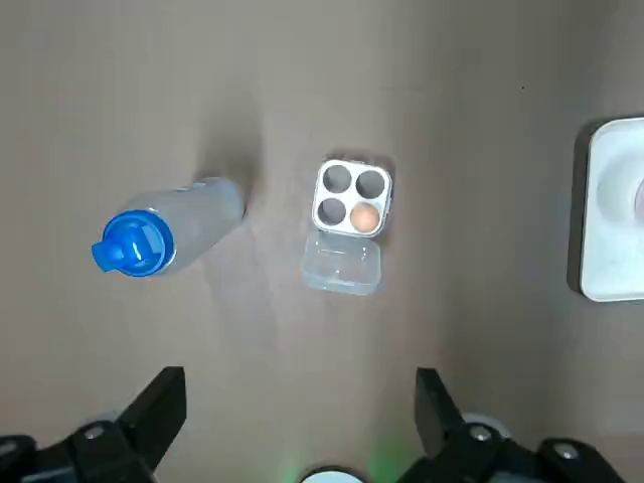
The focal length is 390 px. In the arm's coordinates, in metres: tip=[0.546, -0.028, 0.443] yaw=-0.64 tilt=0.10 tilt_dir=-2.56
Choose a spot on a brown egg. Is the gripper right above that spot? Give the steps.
Brown egg: pixel (365, 216)
Where the gripper would land: (333, 216)
Offset right in the image ≈ 0.046 m
Offset up in the image ≈ 0.003 m
Image right, in the arm's axes = (cos(yaw), sin(yaw)) = (cos(-0.64), sin(-0.64)) = (0.802, -0.597)
Image up, in the arm's axes = (-sin(yaw), cos(yaw)) = (0.597, 0.802)
Move = offset right × image right + offset up × image up = 0.046 × (0.802, -0.597) + 0.003 × (0.597, 0.802) = (0.039, -0.025) m
Target = tip + move = (0.546, -0.028) + (0.039, -0.025) = (0.585, -0.053) m
Distance to move = √(0.039² + (-0.025)²) = 0.046 m
Lined up (within 0.02 m)? 0.046 ≥ 0.02, so no
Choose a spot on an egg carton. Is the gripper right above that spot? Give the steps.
Egg carton: pixel (347, 183)
Where the gripper would land: (333, 216)
Offset right in the image ≈ 0.022 m
Offset up in the image ≈ 0.048 m
Image right, in the arm's axes = (cos(yaw), sin(yaw)) = (cos(-0.64), sin(-0.64)) = (0.802, -0.597)
Image up, in the arm's axes = (-sin(yaw), cos(yaw)) = (0.597, 0.802)
Move = offset right × image right + offset up × image up = 0.022 × (0.802, -0.597) + 0.048 × (0.597, 0.802) = (0.046, 0.025) m
Target = tip + move = (0.546, -0.028) + (0.046, 0.025) = (0.592, -0.003) m
Distance to move = √(0.046² + 0.025²) = 0.052 m
Lined up (within 0.02 m)? 0.052 ≥ 0.02, so no
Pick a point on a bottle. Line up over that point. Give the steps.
Bottle: pixel (162, 230)
Where the gripper would land: (333, 216)
Offset right in the image ≈ -0.153 m
Offset up in the image ≈ 0.020 m (measured parallel to the ground, though from here the point appears below the landing spot)
Image right, in the arm's axes = (cos(yaw), sin(yaw)) = (cos(-0.64), sin(-0.64)) = (0.802, -0.597)
Image up, in the arm's axes = (-sin(yaw), cos(yaw)) = (0.597, 0.802)
Move = offset right × image right + offset up × image up = -0.153 × (0.802, -0.597) + 0.020 × (0.597, 0.802) = (-0.111, 0.107) m
Target = tip + move = (0.546, -0.028) + (-0.111, 0.107) = (0.435, 0.079) m
Distance to move = √((-0.111)² + 0.107²) = 0.154 m
Lined up before moving (within 0.02 m)? 0.154 ≥ 0.02, so no
